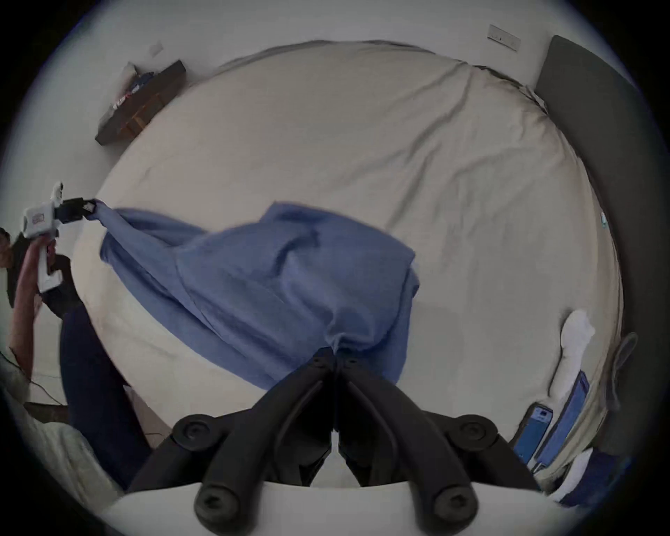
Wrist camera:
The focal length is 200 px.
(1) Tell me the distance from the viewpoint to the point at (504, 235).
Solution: 7.8 in
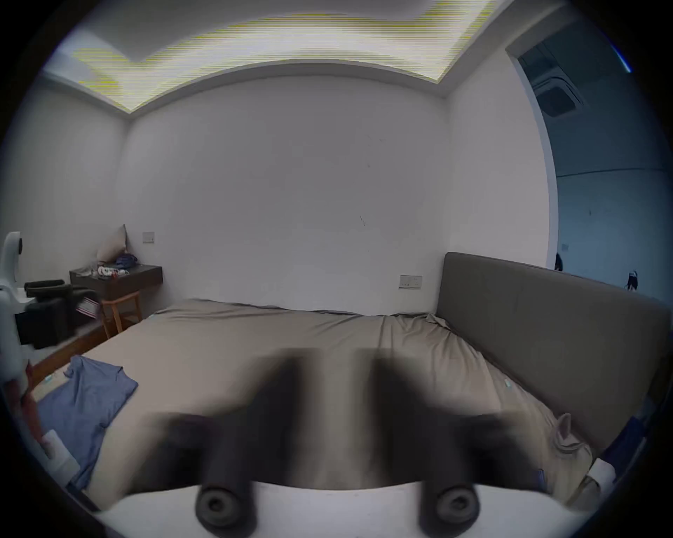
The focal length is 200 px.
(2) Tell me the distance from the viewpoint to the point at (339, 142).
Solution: 46.9 in
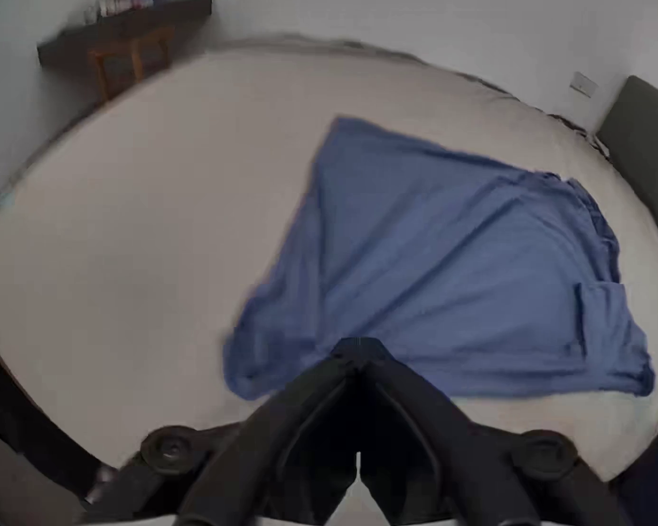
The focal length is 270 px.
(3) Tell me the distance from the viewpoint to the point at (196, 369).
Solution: 7.9 in
